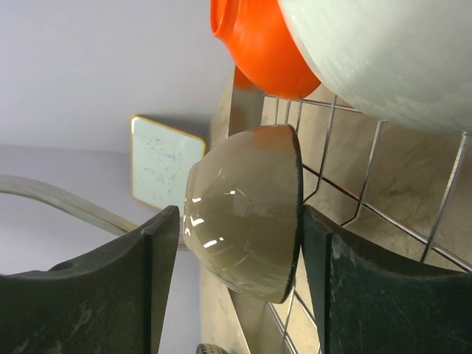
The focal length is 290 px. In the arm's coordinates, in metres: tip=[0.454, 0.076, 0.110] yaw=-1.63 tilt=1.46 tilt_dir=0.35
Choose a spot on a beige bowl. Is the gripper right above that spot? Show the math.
Beige bowl: pixel (243, 221)
Spot straight below the gripper: (393, 216)
Offset right in the picture ≈ 0.023 m (measured parallel to the ground, though from here the point appears left of the landing spot)
Offset up in the picture ≈ -0.008 m
Picture right, in the arm's axes = (cos(yaw), sin(yaw)) = (cos(-1.63), sin(-1.63)) = (-0.059, -0.998)
Picture up, in the arm's axes = (-sin(yaw), cos(yaw)) = (0.998, -0.059)
Move = offset right × picture right + offset up × picture up = 0.023 × (-0.059, -0.998) + (-0.008) × (0.998, -0.059) = (-0.009, -0.022) m
Goal = tip + move = (0.454, 0.076) + (-0.009, -0.022) = (0.445, 0.054) m
Distance to move = √((-0.009)² + (-0.022)²) = 0.024 m
Lined up (within 0.02 m)? 0.024 ≥ 0.02, so no
